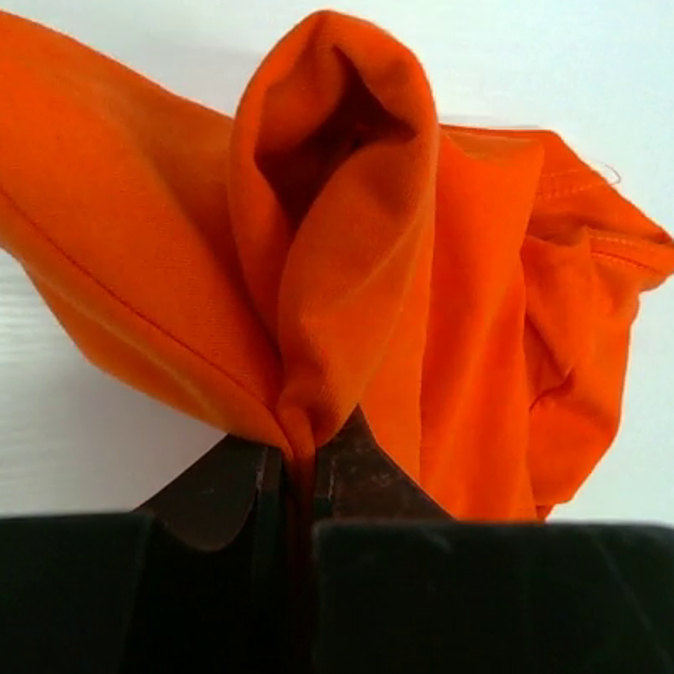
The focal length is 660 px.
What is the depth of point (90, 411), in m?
0.22
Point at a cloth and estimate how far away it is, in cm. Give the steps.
Pixel: (307, 256)
Opposite edges: (166, 401), (379, 30)
Size in pixels = √((379 - 166)² + (401 - 30)²) = 428 px
Actual size ≈ 7.4 cm
Distance from the camera = focal length × actual size / size in pixels = 660 × 7.4 / 428 = 11.4 cm
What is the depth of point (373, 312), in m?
0.11
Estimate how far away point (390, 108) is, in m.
0.11
